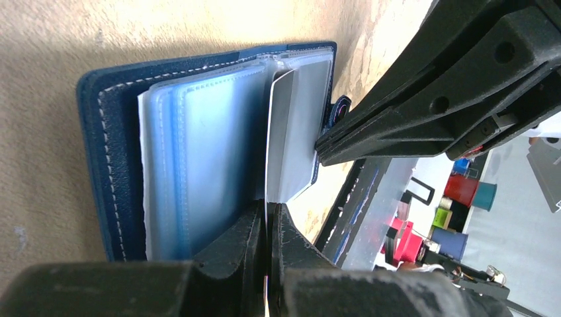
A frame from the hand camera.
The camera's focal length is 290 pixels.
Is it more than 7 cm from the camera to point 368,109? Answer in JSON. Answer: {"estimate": true}
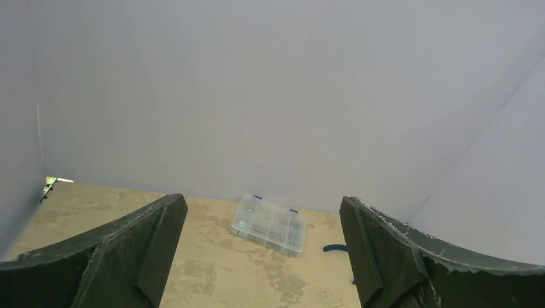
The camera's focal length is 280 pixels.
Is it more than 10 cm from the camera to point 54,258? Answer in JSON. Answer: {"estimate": false}
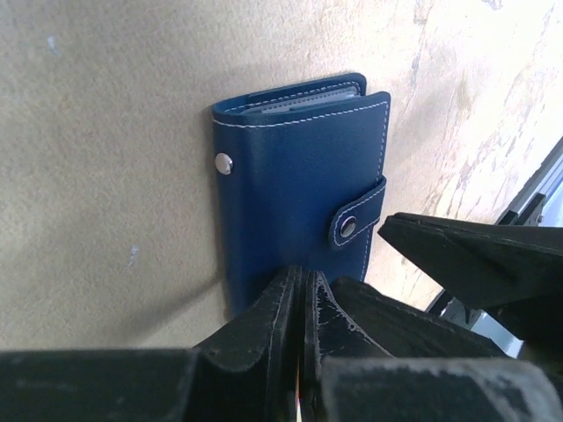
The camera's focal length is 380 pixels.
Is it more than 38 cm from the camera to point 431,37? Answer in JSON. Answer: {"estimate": false}
